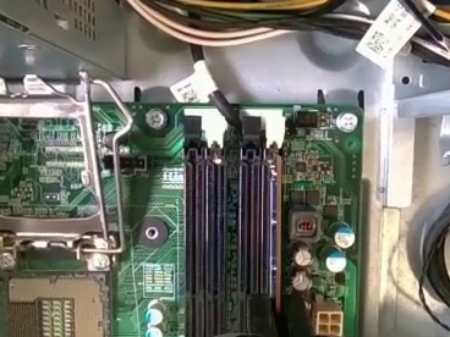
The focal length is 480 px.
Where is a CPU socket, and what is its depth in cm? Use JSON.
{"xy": [53, 325], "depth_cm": 18.7}
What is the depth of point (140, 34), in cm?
18.7
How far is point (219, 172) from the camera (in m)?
0.170
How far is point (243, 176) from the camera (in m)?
0.166
